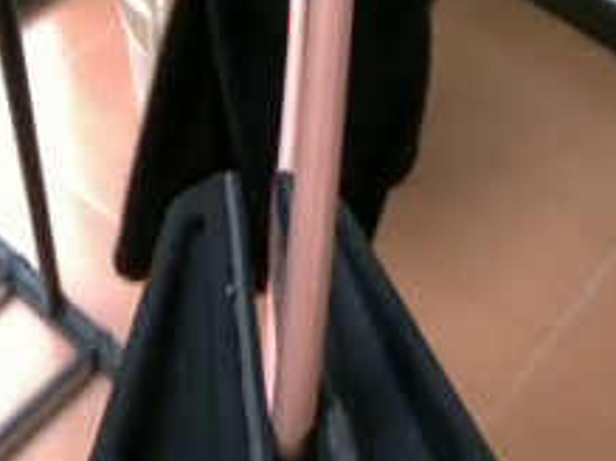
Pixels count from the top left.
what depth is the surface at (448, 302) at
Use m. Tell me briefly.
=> Close to 1.29 metres.
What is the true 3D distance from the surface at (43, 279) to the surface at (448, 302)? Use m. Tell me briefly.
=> Roughly 0.55 metres in a straight line.
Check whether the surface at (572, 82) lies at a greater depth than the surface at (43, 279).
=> Yes
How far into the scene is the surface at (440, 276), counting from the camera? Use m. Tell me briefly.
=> Maybe 1.31 metres.
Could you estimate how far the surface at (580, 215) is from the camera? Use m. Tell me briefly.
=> Around 1.40 metres.
